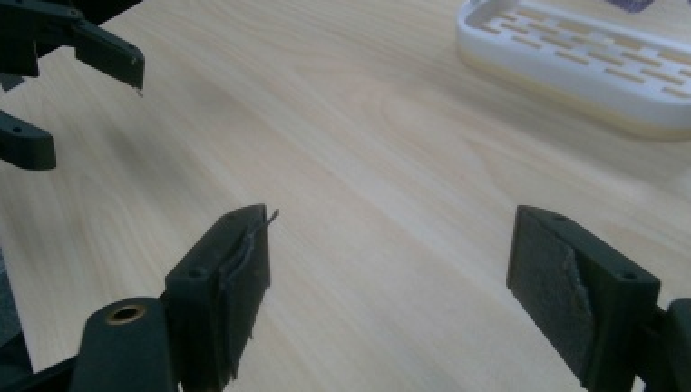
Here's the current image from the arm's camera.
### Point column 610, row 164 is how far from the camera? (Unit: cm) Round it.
approximately 21 cm

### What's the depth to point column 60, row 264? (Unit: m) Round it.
approximately 0.25 m

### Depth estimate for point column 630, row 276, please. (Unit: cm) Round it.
approximately 7 cm

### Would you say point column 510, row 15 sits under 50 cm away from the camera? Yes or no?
yes

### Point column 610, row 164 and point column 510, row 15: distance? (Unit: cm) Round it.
approximately 14 cm

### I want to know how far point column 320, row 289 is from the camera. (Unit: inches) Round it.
approximately 8 in

